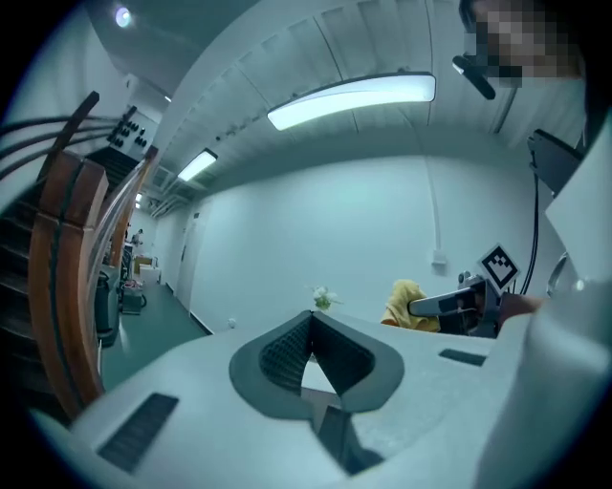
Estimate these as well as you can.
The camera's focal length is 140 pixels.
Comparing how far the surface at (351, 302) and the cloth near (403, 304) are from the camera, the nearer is the cloth near (403, 304).
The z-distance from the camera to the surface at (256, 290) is 1.37 m.
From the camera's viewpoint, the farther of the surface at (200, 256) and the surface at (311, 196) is the surface at (200, 256).
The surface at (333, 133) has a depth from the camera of 1.38 m.
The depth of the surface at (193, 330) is 1.55 m.
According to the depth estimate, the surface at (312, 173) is 1.39 m from the camera.
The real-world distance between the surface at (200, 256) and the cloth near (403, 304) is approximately 2.72 m.
